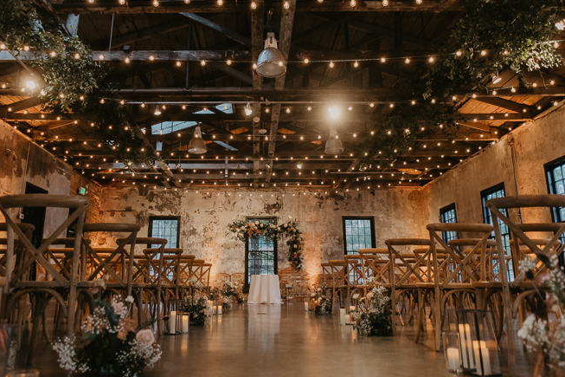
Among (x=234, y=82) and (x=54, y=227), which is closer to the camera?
(x=234, y=82)

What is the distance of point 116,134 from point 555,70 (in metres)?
7.68

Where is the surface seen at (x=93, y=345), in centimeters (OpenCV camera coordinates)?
(-99, 82, 217)

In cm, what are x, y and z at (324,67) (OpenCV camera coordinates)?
(79, -227, 770)

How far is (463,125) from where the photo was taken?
9.55m

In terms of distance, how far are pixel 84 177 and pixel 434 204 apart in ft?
36.4

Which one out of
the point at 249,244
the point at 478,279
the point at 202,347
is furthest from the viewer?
the point at 249,244

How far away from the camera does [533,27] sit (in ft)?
14.1

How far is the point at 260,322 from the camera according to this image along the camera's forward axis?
5.54 meters

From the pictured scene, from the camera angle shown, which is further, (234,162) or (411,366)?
(234,162)

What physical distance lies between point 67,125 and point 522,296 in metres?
9.73

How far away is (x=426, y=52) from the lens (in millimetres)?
5638

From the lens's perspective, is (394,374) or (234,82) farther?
(234,82)

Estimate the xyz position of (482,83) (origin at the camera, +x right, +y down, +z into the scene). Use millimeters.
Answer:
(2898, -1524, 6031)

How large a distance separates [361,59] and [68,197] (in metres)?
4.48

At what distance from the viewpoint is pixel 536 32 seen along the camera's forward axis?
4.36 m

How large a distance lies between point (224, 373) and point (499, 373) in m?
1.46

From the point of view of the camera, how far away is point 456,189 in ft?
39.7

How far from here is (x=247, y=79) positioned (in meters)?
6.40

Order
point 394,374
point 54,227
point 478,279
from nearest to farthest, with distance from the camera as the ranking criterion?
point 394,374 < point 478,279 < point 54,227

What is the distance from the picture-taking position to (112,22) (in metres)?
5.98

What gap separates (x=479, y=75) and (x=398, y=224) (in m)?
9.21

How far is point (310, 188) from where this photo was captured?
46.5ft
